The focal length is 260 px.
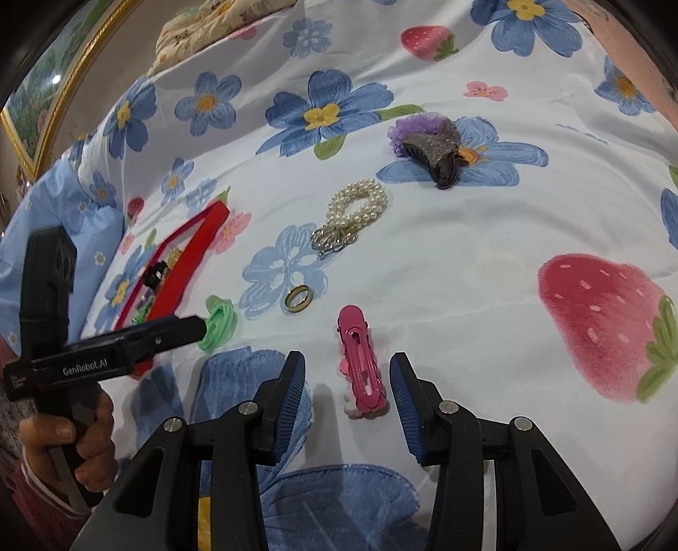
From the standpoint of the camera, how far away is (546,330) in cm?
10.3

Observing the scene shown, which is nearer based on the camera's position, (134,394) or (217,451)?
(217,451)

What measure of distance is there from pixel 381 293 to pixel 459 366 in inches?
2.71

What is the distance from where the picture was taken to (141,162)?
0.511m

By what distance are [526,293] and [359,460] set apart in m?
0.124

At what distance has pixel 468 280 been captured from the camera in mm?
144

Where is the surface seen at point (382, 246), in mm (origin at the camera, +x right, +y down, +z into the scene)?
(28, -33, 191)

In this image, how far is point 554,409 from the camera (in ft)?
0.264

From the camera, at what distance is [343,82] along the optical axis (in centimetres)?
41.2

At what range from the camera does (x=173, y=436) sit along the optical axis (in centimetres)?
5.8

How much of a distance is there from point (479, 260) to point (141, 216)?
0.864 meters

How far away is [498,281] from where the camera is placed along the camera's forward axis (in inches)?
5.31

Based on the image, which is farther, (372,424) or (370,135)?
(370,135)

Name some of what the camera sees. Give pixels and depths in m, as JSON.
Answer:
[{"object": "pink plastic hair clip", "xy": [362, 366], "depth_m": 0.129}]

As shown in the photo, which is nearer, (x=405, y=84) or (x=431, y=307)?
(x=431, y=307)

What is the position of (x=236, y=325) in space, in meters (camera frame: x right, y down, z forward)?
(-0.092, 0.030, 0.207)

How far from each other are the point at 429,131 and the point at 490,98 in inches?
8.25

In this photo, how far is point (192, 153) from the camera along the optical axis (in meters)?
0.515
